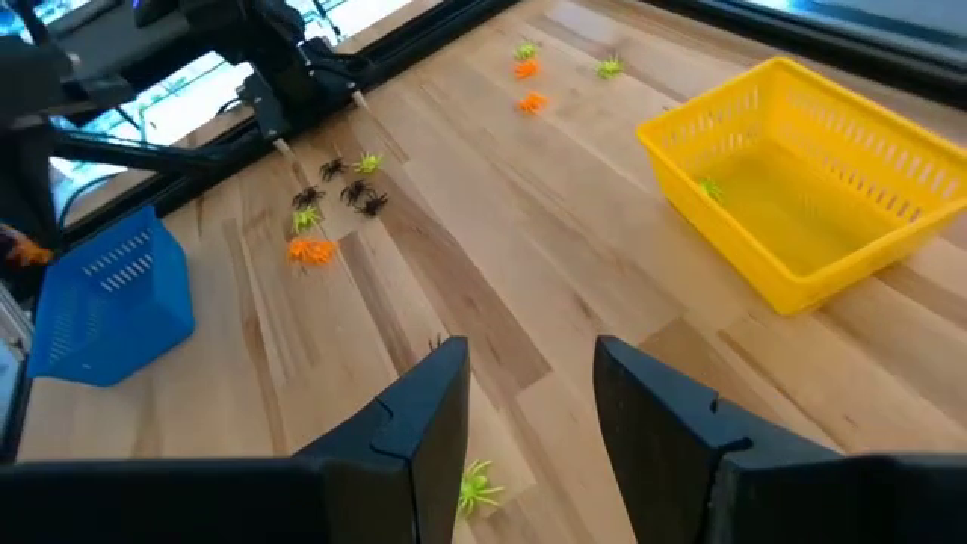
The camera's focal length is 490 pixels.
<question>quick one: does the small black plastic spider near (378, 201) move right or left to get to the orange spider near (532, 103)?</question>
<answer>Right</answer>
<question>Which way, up or down in the image, would the small black plastic spider near (378, 201) have to slide to end up at the orange spider near (532, 103)?</question>
<answer>Up</answer>
